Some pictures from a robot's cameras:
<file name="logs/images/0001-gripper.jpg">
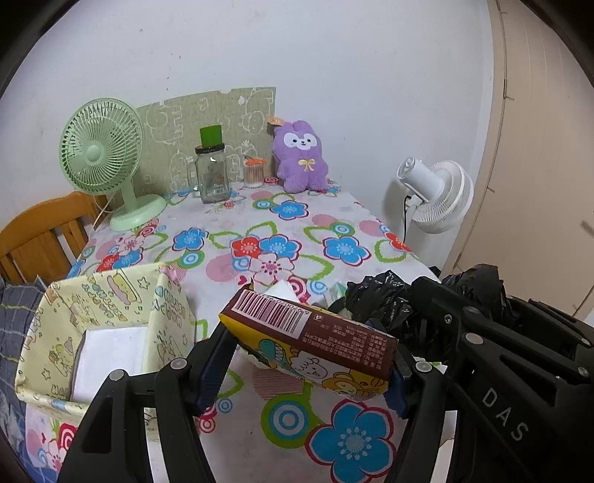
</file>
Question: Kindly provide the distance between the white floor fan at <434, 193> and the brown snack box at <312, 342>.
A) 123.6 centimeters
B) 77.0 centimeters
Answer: B

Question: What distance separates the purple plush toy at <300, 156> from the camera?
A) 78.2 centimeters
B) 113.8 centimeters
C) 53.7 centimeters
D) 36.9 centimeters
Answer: C

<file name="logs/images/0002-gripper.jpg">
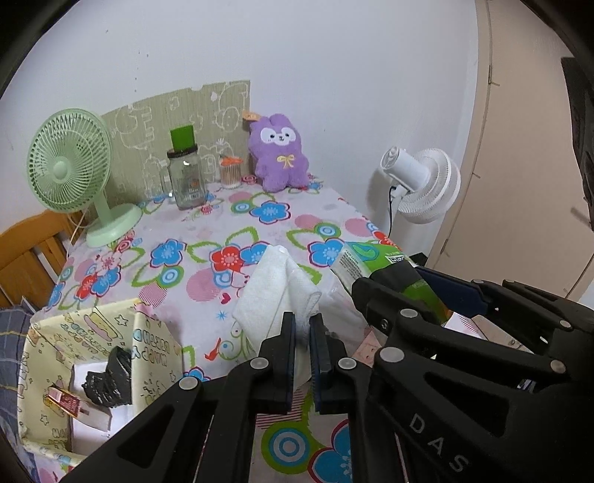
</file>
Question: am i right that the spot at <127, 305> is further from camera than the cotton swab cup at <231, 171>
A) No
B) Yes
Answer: A

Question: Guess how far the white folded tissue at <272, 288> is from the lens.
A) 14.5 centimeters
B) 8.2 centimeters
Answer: A

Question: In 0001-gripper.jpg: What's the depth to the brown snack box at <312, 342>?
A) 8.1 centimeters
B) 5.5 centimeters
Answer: A

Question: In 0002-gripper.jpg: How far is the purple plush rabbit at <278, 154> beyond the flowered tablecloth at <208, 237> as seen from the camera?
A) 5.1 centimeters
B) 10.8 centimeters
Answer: B

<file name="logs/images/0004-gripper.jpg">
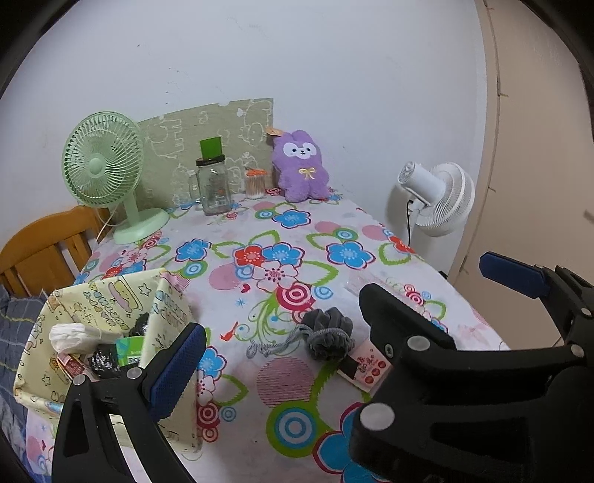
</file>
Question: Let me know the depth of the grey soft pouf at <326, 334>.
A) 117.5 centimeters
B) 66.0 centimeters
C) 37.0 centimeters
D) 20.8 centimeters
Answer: D

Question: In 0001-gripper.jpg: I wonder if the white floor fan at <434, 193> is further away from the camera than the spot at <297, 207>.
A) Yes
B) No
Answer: A

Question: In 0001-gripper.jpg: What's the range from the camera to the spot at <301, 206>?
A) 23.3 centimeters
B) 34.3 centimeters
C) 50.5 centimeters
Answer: C

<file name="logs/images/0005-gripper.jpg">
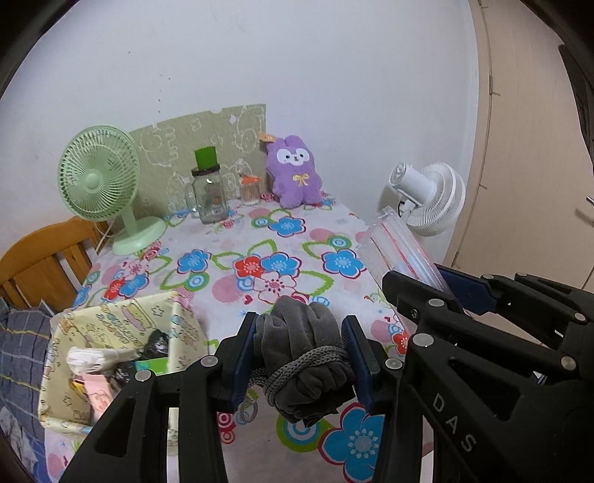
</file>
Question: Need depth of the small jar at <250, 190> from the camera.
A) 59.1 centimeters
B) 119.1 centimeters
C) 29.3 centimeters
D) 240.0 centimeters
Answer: A

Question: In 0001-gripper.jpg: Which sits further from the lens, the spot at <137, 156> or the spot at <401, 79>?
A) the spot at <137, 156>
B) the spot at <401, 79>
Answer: B

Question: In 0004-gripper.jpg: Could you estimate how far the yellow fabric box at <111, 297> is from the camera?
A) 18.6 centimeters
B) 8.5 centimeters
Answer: A

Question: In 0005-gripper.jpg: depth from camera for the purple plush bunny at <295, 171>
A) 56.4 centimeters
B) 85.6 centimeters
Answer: A

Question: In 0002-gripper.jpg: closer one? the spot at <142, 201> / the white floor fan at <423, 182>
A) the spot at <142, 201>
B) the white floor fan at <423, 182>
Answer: A

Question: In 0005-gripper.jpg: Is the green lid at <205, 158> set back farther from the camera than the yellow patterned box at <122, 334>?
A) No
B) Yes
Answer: B

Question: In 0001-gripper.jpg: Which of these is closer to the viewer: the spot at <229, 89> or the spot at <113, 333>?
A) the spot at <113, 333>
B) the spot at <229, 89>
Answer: A

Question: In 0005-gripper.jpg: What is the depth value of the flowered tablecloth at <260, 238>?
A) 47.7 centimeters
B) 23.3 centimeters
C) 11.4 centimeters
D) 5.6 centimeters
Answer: A

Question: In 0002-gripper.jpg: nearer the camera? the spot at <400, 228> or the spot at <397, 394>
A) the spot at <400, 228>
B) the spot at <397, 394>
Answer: B

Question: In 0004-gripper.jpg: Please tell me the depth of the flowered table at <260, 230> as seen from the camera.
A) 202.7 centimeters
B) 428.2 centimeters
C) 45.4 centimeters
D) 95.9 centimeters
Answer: C

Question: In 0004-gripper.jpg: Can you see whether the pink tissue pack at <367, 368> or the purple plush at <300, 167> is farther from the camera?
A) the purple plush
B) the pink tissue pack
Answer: A

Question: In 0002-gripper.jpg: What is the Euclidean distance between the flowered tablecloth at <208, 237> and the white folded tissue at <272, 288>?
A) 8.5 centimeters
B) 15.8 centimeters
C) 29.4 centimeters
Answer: C

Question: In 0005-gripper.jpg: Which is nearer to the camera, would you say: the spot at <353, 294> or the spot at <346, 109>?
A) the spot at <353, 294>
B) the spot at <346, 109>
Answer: A

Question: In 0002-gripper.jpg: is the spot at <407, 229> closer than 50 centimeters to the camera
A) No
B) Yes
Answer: A

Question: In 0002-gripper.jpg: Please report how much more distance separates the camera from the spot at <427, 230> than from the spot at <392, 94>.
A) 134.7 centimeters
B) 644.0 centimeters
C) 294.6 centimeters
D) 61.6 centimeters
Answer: D

